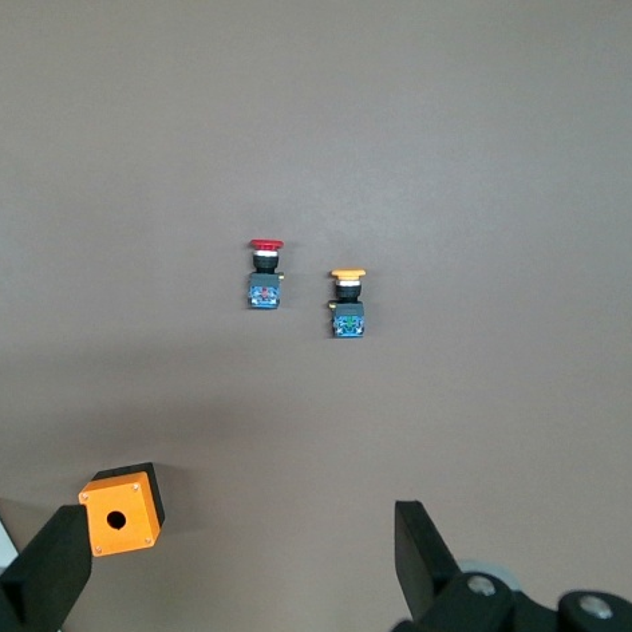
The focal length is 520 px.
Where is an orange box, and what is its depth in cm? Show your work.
Location: (122, 502)
Opposite edges: (114, 468), (130, 551)
Apparent size = sqrt((130 - 114)^2 + (551 - 468)^2) = 85 px
True size ≈ 9.7 cm
Distance = focal length * true size / apparent size = 520 * 9.7 / 85 = 59.3 cm
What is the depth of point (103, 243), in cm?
60.7
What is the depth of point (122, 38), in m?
0.578
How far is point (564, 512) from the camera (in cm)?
64.5
